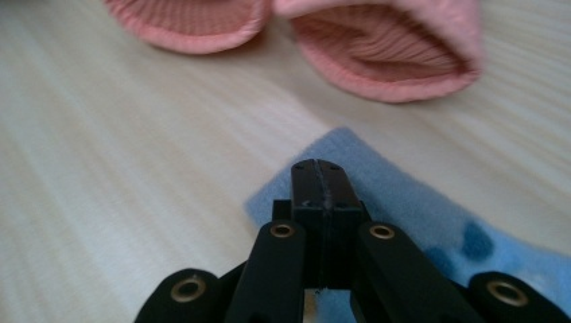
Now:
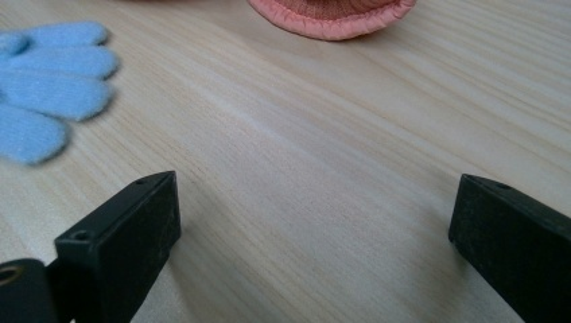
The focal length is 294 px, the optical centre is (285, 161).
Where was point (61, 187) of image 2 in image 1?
[145, 246]
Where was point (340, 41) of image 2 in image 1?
[395, 103]
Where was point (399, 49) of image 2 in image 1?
[457, 110]
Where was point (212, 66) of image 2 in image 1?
[270, 129]
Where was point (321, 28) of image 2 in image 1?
[377, 91]
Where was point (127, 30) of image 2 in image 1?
[193, 89]
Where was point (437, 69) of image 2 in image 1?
[497, 134]
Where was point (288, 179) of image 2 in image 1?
hidden
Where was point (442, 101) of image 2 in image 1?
[501, 173]
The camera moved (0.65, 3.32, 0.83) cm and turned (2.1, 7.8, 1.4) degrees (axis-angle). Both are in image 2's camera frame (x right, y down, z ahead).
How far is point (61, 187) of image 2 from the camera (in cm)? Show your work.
Match in image 1: (145, 246)
Lens distortion: small
Without the rotation = (145, 246) rotated by (-2.1, -7.8, -1.4) degrees = (93, 269)
Disparity in y = 269 - 187 = 82 px
Pixels from centre = 269 - 161 = 108 px
Depth = (focal length × move down - pixels from centre × move ahead) / disparity = (294 × 3.32 - 108 × 0.83) / 82 = (976.08 - 89.64) / 82 = 886.44 / 82 = 10.8 cm
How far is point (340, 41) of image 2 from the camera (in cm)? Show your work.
Match in image 1: (395, 103)
Lens distortion: small
Without the rotation = (395, 103) rotated by (-2.1, -7.8, -1.4) degrees = (350, 114)
Disparity in y = 114 - 41 = 73 px
Pixels from centre = 114 - 161 = -47 px
Depth = (focal length × move down - pixels from centre × move ahead) / disparity = (294 × 3.32 - (-47) × 0.83) / 73 = (976.08 - (-39.01)) / 73 = 1015.09 / 73 = 13.9 cm
